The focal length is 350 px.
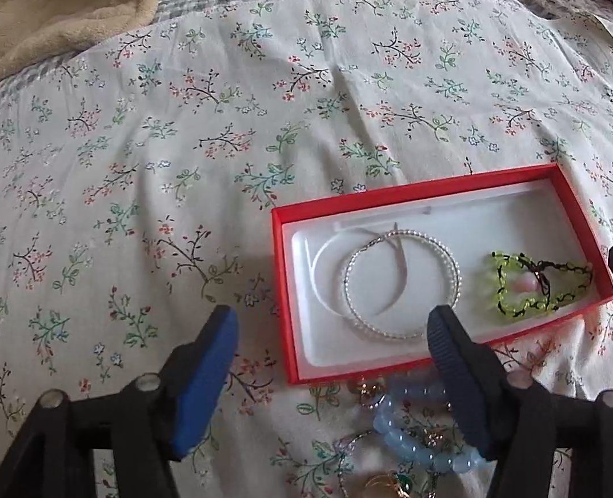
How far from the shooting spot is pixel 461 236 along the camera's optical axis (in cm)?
18.6

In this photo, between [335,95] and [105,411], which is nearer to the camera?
[105,411]

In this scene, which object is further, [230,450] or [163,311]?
[163,311]

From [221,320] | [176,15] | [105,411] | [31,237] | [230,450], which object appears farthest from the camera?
[176,15]

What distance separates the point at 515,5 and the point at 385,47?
24.3cm

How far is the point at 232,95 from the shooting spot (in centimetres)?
33.2

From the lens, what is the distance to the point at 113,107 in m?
0.346

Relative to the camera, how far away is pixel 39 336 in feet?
0.699

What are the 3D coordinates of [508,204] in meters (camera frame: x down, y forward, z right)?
(-0.026, 0.185, 0.121)

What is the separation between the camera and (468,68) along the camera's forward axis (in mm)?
324

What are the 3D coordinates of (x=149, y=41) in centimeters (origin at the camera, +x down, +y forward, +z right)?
(-23.6, 32.8, -18.9)

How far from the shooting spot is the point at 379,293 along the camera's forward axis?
182mm

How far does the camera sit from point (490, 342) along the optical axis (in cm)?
14.2

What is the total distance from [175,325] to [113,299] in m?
0.059

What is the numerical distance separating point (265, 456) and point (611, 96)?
53.2 centimetres

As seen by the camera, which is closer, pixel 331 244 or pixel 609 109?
pixel 331 244

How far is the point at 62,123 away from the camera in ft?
1.144

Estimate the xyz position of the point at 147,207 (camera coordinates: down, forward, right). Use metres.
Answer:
(-0.031, 0.257, -0.126)

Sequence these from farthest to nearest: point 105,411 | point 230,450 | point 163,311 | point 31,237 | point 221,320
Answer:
1. point 31,237
2. point 163,311
3. point 230,450
4. point 221,320
5. point 105,411

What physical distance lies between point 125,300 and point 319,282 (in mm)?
143

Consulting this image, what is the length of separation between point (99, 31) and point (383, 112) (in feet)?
1.171

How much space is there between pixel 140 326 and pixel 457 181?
22.1 cm

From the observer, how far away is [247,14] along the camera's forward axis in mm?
327
